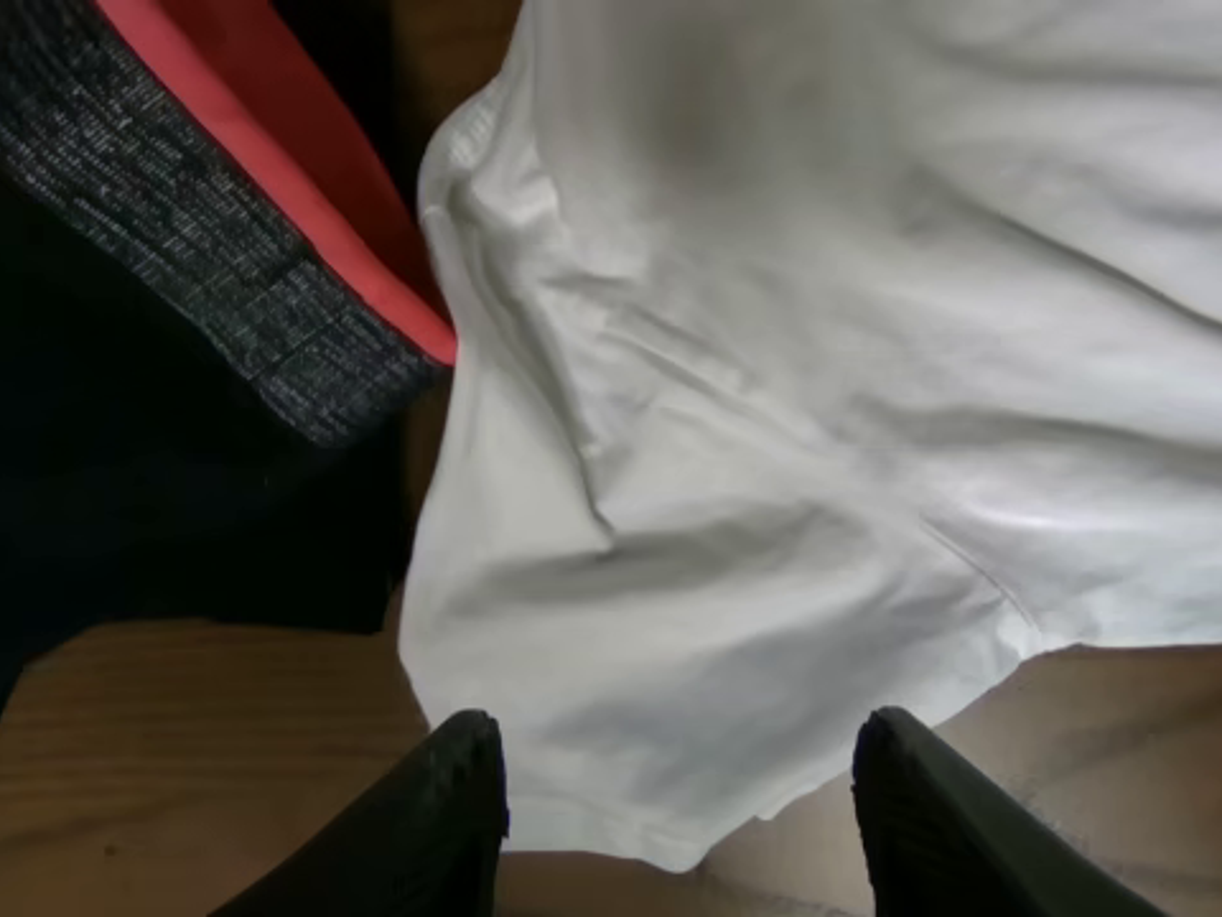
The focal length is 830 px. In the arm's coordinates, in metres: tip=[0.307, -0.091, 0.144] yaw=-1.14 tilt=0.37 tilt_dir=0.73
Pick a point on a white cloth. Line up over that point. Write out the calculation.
White cloth: at (971, 291)
Where the gripper would land: (737, 522)
Error right in the image ≈ 0.064 m
Error up in the image ≈ 0.066 m
Image right, in the arm's axes = (cos(yaw), sin(yaw)) = (cos(-1.14), sin(-1.14)) = (0.418, -0.909)
Image up, in the arm's axes = (-sin(yaw), cos(yaw)) = (0.909, 0.418)
Move = error right × image right + error up × image up = 0.064 × (0.418, -0.909) + 0.066 × (0.909, 0.418) = (0.087, -0.031) m
Target = tip + move = (0.307, -0.091) + (0.087, -0.031) = (0.394, -0.122) m
Distance to move = √(0.087² + (-0.031)²) = 0.092 m
Lined up to begin with (within 0.02 m)? 0.092 ≥ 0.02, so no
